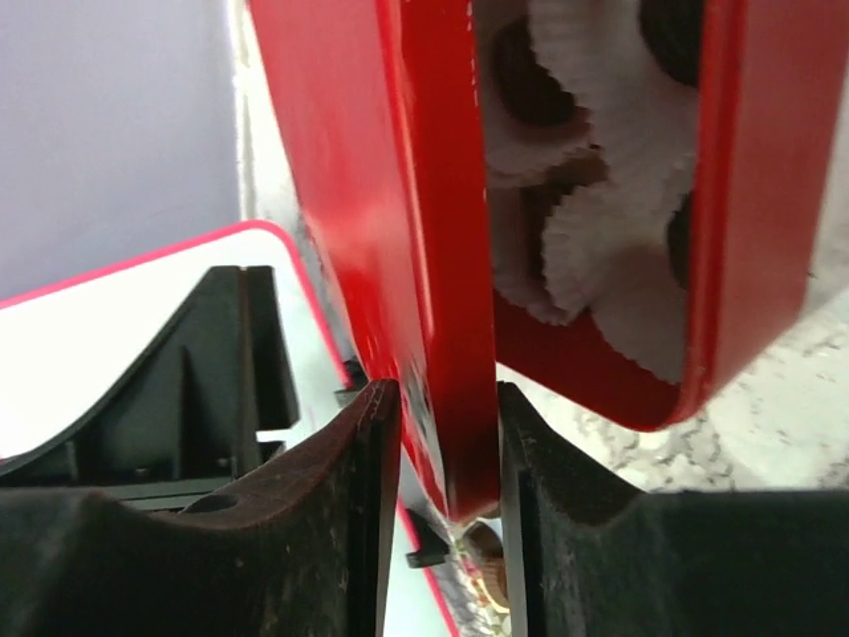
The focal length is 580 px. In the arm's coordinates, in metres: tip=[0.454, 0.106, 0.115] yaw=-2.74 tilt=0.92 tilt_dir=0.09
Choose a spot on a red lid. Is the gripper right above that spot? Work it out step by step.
Red lid: at (393, 199)
Where the gripper would land: (660, 277)
Offset right in the picture: about 0.003 m
Offset up in the picture: about 0.058 m
Picture right, in the arm's axes = (cos(yaw), sin(yaw)) = (cos(-2.74), sin(-2.74)) = (-0.920, -0.391)
Picture up, in the arm's axes = (-sin(yaw), cos(yaw)) = (0.391, -0.920)
Move = offset right * picture right + offset up * picture up = 0.003 * (-0.920, -0.391) + 0.058 * (0.391, -0.920) = (0.020, -0.055) m
Target = tip + move = (0.454, 0.106) + (0.020, -0.055) = (0.474, 0.051) m
Distance to move = sqrt(0.020^2 + (-0.055)^2) = 0.059 m
Lined up (within 0.02 m)? 0.059 >= 0.02, so no
